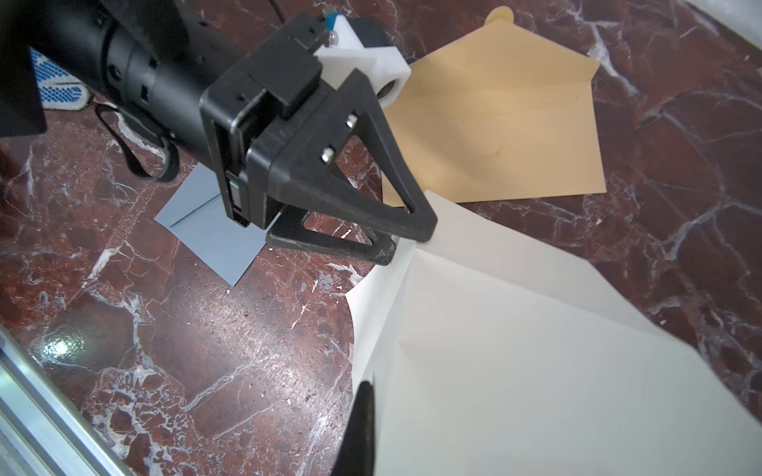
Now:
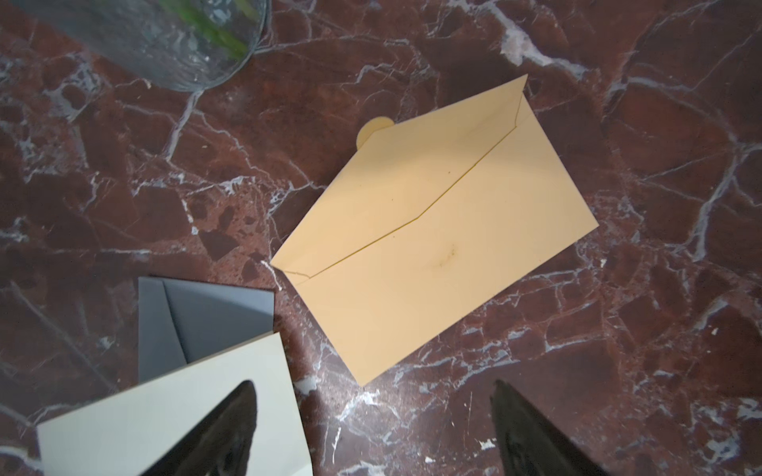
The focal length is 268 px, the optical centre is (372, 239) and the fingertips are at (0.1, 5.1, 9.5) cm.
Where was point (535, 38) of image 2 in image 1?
[612, 57]
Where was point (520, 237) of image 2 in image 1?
[548, 169]
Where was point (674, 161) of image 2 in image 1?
[675, 181]
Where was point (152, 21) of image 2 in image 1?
out of view
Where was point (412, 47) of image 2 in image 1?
[533, 21]
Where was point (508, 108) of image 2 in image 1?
[577, 85]
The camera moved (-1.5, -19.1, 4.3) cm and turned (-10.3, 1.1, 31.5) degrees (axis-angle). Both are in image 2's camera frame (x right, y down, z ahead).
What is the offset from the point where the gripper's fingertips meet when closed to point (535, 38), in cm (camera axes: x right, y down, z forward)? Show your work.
In image 1: (612, 57)
Lens distortion: small
With the camera's turn undone = (612, 57) rotated by (10.3, -1.1, -31.5) degrees = (483, -145)
Parallax in y = -145 - 38 = -183 px
Pixels from centre = -145 - 239 = -384 px
Depth = (focal length * move down - pixels from centre * move ahead) / parallax = (268 * (-19.1) - (-384) * 4.3) / (-183) = (-5118.8 - (-1651.2)) / (-183) = -3467.6 / (-183) = 18.9 cm
Right of the camera: about 11.5 cm
Down from the camera: about -13.2 cm
From the fingertips = (right, down, depth) - fingertips = (11.5, -13.2, 18.9) - (0.1, 5.1, 9.5) = (11.4, -18.3, 9.4) cm
If I closed now, would that point be between the fingertips? no
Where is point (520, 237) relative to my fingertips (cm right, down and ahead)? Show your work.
In image 1: (548, 169)
Lens distortion: small
With the camera's turn undone = (548, 169) rotated by (10.3, -1.1, -31.5) degrees = (477, 27)
Parallax in y = 27 - 237 = -210 px
Pixels from centre = 27 - 239 = -212 px
Depth = (focal length * move down - pixels from centre * move ahead) / parallax = (268 * (-19.1) - (-212) * 4.3) / (-210) = (-5118.8 - (-911.6)) / (-210) = -4207.2 / (-210) = 20.0 cm
Right of the camera = (x - centre x) * depth / focal length = (520 - 372) * 20.0 / 268 = 11.0 cm
Down from the camera = (y - centre y) * depth / focal length = (237 - 239) * 20.0 / 268 = -0.1 cm
From the fingertips = (right, down, depth) - fingertips = (11.0, -0.1, 20.0) - (0.1, 5.1, 9.5) = (10.9, -5.2, 10.5) cm
If I closed now, would that point be between the fingertips? no
